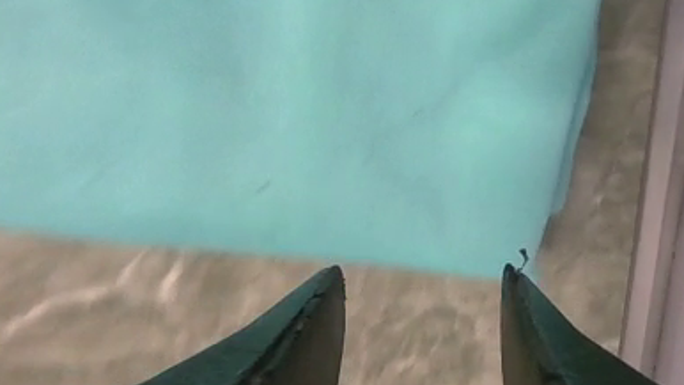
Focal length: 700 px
- The cloth at x=243, y=15, relative to the gripper: left side or right side?
- Left.
- In the approach direction, what's the distance between the fingertips and the cloth at x=243, y=15?
- About 3.3 inches.
